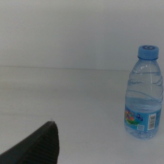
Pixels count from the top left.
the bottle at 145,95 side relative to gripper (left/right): right
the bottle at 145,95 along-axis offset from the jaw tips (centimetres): 21
